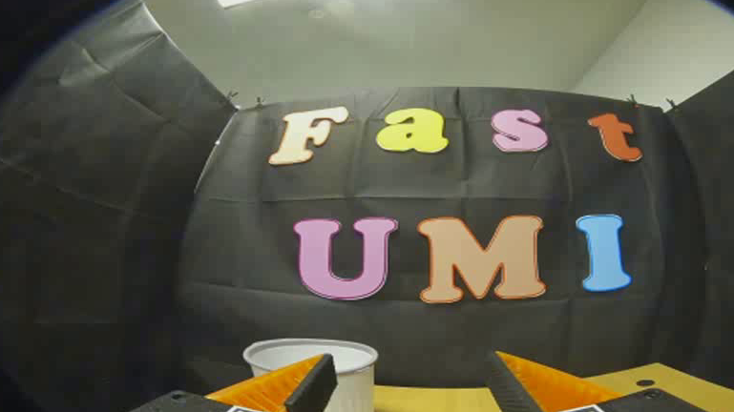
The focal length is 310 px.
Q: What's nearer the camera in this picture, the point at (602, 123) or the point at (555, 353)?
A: point at (555, 353)
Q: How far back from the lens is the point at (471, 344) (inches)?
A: 20.0
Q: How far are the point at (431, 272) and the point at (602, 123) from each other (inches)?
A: 23.9
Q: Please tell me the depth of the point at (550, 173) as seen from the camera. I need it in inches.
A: 22.3
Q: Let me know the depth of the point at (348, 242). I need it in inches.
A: 24.3
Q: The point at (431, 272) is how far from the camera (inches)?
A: 22.2
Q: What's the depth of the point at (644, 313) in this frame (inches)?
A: 16.3
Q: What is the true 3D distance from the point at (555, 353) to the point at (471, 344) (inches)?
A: 7.4
